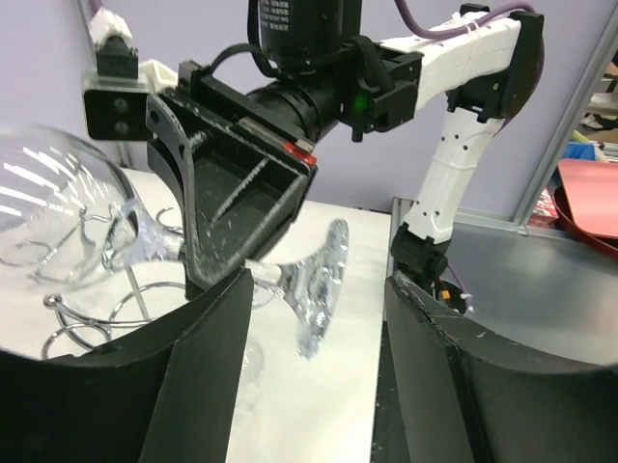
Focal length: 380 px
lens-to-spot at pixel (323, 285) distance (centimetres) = 16.8
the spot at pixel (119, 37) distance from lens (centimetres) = 22.9
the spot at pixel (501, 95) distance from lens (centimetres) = 45.1
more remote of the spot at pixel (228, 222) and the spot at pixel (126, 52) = spot at pixel (126, 52)
